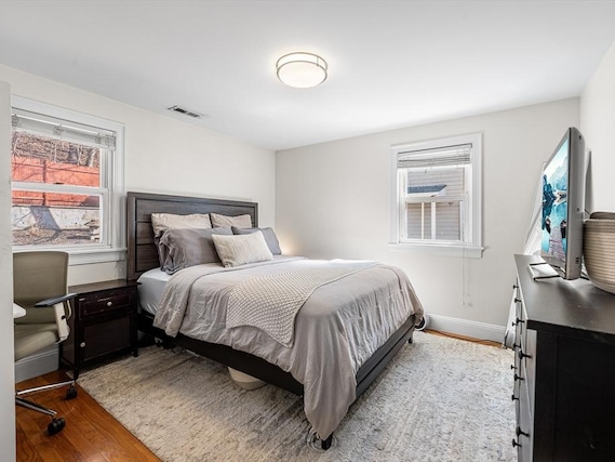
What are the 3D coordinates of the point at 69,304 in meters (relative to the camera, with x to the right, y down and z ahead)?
(-1.79, 0.55, 2.24)

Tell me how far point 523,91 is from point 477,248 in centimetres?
153

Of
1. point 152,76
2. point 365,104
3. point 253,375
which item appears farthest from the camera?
point 365,104

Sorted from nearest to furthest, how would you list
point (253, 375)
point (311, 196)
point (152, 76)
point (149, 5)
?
point (149, 5)
point (253, 375)
point (152, 76)
point (311, 196)

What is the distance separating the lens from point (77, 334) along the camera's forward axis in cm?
232

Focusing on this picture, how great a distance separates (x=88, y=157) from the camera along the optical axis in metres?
2.84

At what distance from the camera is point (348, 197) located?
404 cm

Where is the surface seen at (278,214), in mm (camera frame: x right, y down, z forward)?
(-475, -266, 4810)

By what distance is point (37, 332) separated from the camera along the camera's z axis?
6.23ft

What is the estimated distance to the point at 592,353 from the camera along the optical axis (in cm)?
62

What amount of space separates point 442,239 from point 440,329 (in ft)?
3.40

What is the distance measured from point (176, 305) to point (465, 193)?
3.15m

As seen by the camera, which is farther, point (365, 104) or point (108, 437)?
point (365, 104)

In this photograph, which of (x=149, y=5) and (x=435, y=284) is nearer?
(x=149, y=5)

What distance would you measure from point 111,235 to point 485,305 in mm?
3938

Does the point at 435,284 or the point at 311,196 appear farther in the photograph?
the point at 311,196

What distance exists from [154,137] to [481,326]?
409 cm

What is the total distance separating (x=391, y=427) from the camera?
1791mm

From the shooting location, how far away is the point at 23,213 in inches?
96.0

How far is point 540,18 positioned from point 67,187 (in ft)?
12.2

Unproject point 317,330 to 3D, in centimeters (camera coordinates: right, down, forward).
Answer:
(6, 56, 165)

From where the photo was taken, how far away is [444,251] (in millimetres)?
3327

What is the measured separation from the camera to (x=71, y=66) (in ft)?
7.51
